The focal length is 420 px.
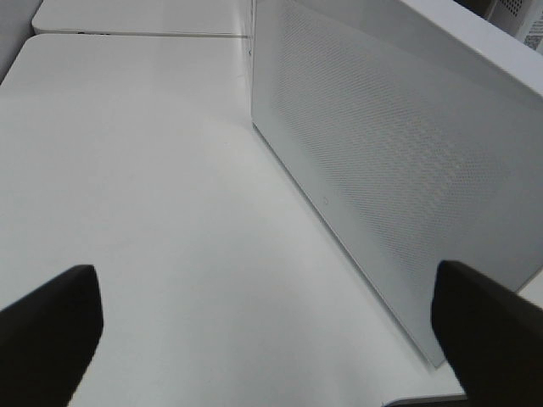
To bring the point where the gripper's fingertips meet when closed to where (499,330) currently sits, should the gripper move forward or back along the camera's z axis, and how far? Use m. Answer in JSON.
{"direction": "back", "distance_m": 0.029}

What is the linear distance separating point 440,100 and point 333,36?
4.43 inches

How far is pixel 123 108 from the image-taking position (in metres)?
0.55

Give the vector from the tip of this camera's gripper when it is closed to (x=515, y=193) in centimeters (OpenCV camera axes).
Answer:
(13.1, -2.7, 10.5)

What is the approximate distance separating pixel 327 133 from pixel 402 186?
3.83 inches

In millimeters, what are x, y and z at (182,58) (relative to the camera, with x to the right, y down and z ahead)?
(-131, -190, 632)

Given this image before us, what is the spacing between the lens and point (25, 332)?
0.09 m

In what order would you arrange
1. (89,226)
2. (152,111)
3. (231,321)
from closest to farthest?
1. (231,321)
2. (89,226)
3. (152,111)

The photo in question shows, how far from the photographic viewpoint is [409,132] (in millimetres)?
283

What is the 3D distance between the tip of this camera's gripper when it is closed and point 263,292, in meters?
0.27

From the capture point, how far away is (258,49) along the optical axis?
1.493 ft

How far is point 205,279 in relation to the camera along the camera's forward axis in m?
0.39

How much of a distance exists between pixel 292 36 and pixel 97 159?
265mm

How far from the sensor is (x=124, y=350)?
1.130 ft

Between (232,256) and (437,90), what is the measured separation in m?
0.24

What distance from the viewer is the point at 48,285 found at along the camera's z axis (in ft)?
0.33

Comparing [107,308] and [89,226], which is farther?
[89,226]

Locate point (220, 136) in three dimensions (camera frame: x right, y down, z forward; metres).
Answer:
(-0.062, -0.060, 0.520)

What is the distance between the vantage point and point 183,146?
50.8 cm

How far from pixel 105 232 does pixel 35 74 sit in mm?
313

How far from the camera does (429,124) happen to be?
0.27m

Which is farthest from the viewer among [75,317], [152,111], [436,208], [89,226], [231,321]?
[152,111]

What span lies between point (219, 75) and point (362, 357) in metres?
0.42

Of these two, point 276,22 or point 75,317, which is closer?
point 75,317

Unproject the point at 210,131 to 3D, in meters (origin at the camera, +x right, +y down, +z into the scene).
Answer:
(-0.074, -0.067, 0.527)

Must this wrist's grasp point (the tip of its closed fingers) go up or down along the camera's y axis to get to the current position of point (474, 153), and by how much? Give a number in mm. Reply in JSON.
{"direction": "up", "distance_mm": 50}
